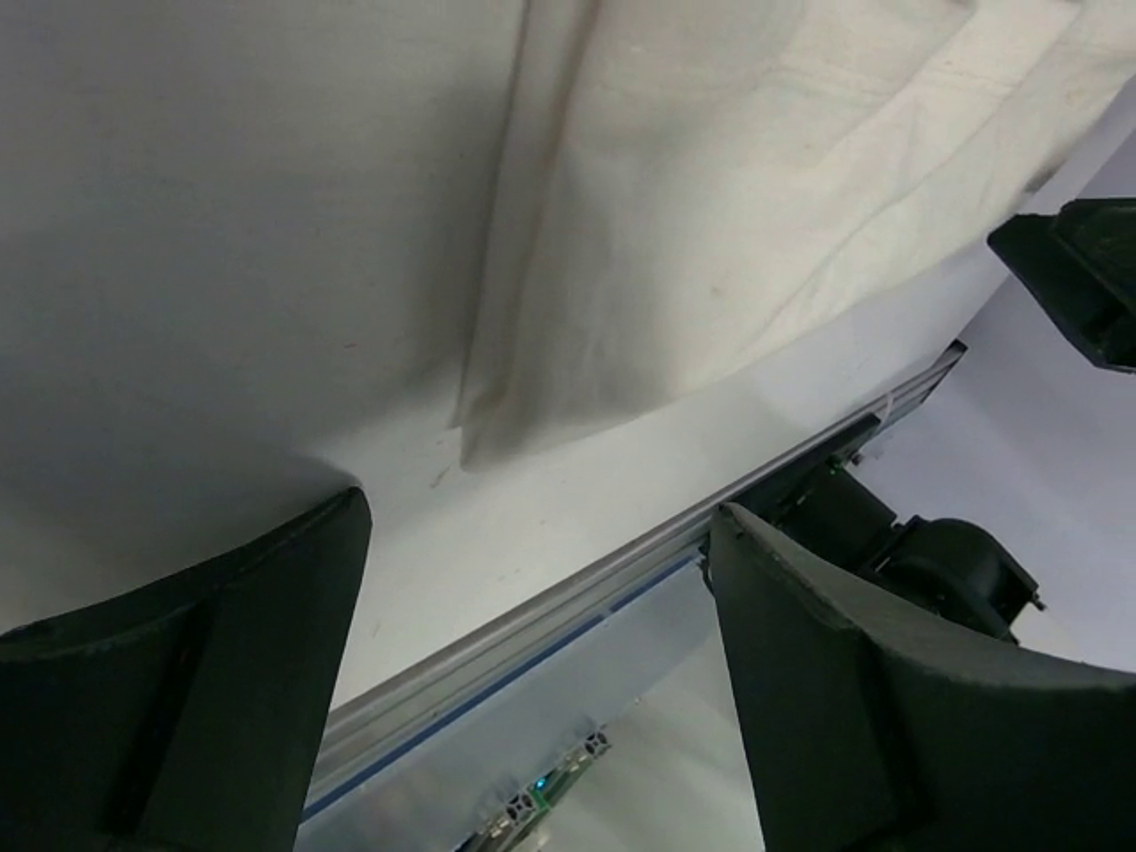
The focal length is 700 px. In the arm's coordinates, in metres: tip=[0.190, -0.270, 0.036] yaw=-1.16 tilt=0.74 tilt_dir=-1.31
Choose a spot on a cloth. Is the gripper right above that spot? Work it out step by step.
Cloth: pixel (703, 238)
Where the gripper would land: (464, 436)
Error right in the picture ≈ 0.057 m
Error up in the picture ≈ 0.036 m
Picture right, in the arm's axes = (cos(yaw), sin(yaw)) = (cos(-1.16), sin(-1.16)) = (0.399, -0.917)
Picture up, in the arm's axes = (-sin(yaw), cos(yaw)) = (0.917, 0.399)
Move = error right × picture right + error up × picture up = 0.057 × (0.399, -0.917) + 0.036 × (0.917, 0.399) = (0.056, -0.038) m
Goal = tip + move = (0.190, -0.270) + (0.056, -0.038) = (0.246, -0.308) m
Distance to move = √(0.056² + (-0.038)²) = 0.068 m
Lined up (within 0.02 m)? 0.068 ≥ 0.02, so no
